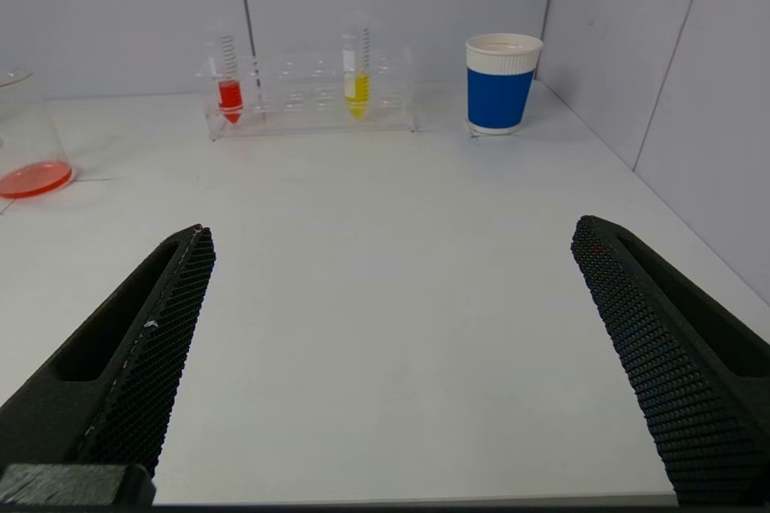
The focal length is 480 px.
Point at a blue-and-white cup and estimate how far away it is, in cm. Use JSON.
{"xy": [517, 61], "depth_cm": 47.0}
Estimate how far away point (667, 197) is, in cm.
40.4
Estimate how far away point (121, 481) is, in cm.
6.1
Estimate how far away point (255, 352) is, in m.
0.289
